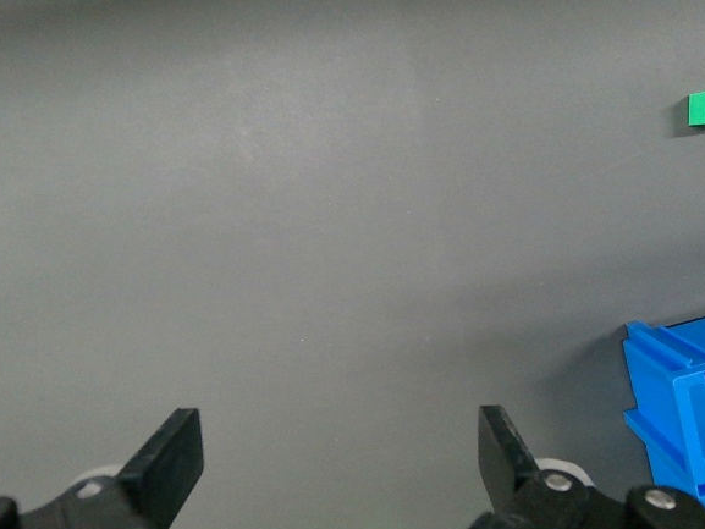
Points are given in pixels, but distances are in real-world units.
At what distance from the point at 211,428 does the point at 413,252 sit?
0.363 metres

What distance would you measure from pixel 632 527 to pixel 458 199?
49.4 centimetres

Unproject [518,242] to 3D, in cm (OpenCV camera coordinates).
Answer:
(20.3, -2.7, 56.8)

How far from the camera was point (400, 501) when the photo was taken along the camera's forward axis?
64.6 cm

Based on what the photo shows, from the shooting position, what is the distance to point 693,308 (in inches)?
22.13

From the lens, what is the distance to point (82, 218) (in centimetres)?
61.1

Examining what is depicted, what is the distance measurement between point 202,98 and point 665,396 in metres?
0.619

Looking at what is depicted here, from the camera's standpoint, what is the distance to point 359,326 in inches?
23.87

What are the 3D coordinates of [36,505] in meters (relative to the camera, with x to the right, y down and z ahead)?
(-0.452, 0.345, 0.696)

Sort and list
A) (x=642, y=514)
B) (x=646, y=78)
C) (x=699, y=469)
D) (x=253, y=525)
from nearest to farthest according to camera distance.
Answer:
(x=642, y=514)
(x=699, y=469)
(x=646, y=78)
(x=253, y=525)

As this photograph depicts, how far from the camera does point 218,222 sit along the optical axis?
59.7 cm

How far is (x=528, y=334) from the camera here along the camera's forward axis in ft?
1.927

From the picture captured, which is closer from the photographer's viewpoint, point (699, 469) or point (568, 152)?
point (699, 469)

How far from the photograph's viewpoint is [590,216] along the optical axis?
55.5 cm

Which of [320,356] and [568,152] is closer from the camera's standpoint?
[568,152]

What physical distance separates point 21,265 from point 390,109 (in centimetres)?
51.6

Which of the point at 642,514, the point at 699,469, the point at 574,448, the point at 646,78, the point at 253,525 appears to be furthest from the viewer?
the point at 253,525

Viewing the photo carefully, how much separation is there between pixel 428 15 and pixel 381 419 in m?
0.501

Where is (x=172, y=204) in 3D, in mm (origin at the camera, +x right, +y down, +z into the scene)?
(-223, -75, 598)

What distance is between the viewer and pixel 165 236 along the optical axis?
606 millimetres

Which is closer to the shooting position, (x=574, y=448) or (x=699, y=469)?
(x=699, y=469)

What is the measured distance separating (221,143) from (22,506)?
0.597m

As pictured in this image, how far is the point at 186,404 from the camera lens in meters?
0.648
